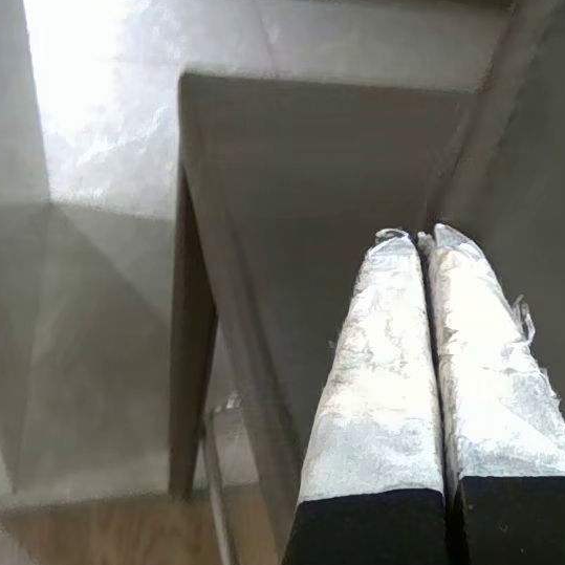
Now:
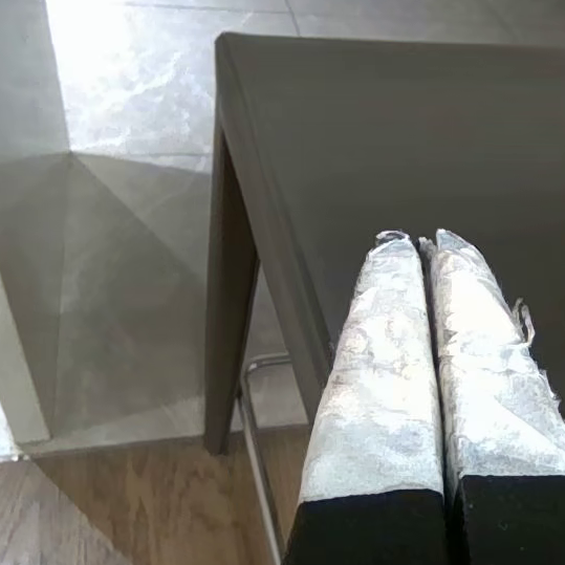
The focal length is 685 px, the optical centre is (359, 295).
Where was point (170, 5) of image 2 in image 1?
[157, 61]
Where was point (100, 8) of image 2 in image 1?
[88, 62]
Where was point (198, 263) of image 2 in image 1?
[175, 313]
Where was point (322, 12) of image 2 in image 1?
[307, 68]
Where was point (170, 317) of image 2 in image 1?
[144, 367]
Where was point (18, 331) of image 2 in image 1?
out of view
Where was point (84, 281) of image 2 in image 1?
[58, 330]
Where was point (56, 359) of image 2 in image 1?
[24, 410]
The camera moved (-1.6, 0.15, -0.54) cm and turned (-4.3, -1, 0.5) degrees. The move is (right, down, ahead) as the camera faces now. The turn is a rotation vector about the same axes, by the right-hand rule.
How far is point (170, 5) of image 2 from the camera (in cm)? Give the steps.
Same point in image 1: (157, 61)
Lens distortion: small
Without the rotation = (157, 61) rotated by (4.3, 1, -0.5) degrees = (162, 5)
Shift in x = 162 - 170 = -8 px, too small to triangulate
Estimated depth ≈ 166.9 cm
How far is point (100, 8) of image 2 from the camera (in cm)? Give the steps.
Same point in image 1: (88, 62)
Lens distortion: small
Without the rotation = (88, 62) rotated by (4.3, 1, -0.5) degrees = (92, 7)
Shift in x = 92 - 100 = -8 px, too small to triangulate
Estimated depth ≈ 159.4 cm
